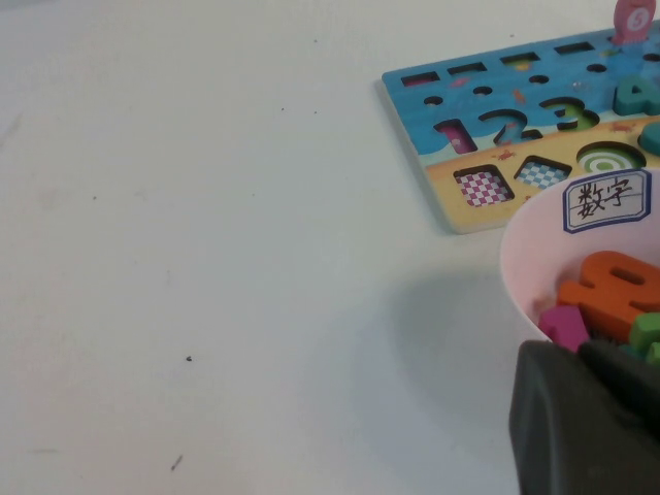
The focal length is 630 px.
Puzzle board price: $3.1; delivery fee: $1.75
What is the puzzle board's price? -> $3.1
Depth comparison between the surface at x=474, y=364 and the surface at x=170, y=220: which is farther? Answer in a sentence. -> Between the surface at x=474, y=364 and the surface at x=170, y=220, the more distant from the lens is the surface at x=170, y=220.
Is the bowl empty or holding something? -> Holding coloured pieces
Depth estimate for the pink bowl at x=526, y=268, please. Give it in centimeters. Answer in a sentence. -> The range from the camera to the pink bowl at x=526, y=268 is 25.7 centimeters.
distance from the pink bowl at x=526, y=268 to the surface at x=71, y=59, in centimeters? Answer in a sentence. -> The surface at x=71, y=59 lies at a distance from the pink bowl at x=526, y=268 of about 46.4 centimeters.
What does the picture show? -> A pale tabletop with a colourful number puzzle board and a pink bowl of coloured number pieces, with a dark gripper at the lower right.
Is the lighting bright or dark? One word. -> Bright
